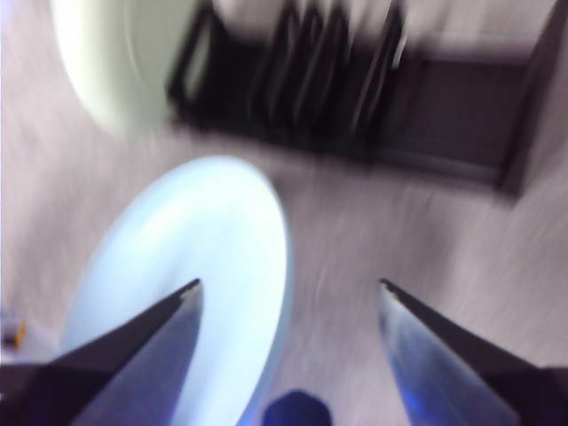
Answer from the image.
Since the black rack at column 426, row 116 won't move, the green plate at column 116, row 62 must go to the right in the image to meet it.
With the blue plate at column 205, row 231 as the reference, the green plate at column 116, row 62 lies to the left in the picture.
Looking at the image, the blue plate at column 205, row 231 is positioned relative to the green plate at column 116, row 62 in this vertical direction: down.
